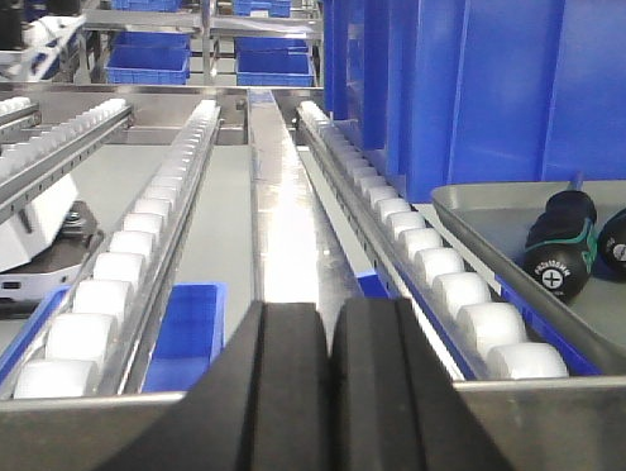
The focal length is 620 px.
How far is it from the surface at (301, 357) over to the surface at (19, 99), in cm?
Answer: 106.0 centimetres
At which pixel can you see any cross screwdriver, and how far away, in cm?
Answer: (559, 244), 27.4 centimetres
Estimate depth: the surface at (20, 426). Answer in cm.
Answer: 14.4 centimetres
